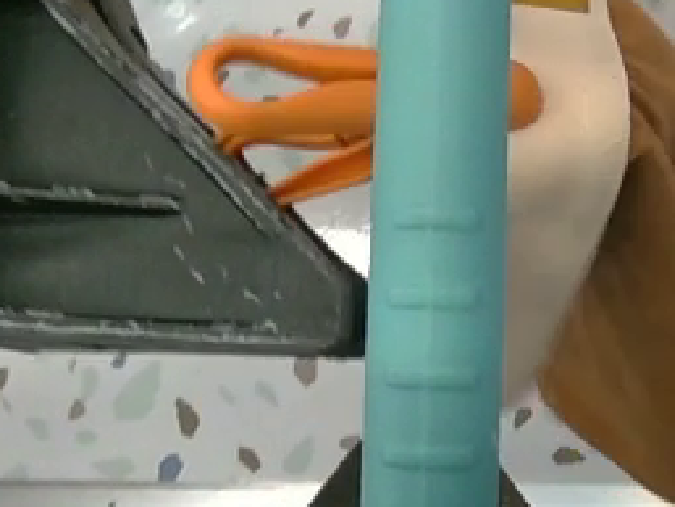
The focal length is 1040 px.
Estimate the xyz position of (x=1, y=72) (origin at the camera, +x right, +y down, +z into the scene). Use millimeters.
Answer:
(-60, -32, 196)

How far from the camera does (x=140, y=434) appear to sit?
50.4 centimetres

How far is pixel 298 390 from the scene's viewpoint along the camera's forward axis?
0.473m

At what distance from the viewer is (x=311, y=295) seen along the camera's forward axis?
0.174 m

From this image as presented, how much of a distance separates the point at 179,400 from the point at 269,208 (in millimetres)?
335

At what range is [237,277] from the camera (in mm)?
177

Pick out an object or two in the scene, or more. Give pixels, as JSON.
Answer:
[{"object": "brown underwear", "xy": [663, 313]}]

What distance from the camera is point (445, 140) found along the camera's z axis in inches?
3.22

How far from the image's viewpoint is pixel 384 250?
8.2 centimetres

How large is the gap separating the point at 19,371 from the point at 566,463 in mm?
285

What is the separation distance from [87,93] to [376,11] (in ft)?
1.033

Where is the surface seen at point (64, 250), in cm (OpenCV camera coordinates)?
(-4.7, 0.0, 18.7)

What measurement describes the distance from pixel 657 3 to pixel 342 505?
1.220 ft

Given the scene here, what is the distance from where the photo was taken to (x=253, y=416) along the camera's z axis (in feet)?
1.574

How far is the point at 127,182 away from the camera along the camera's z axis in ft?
0.608
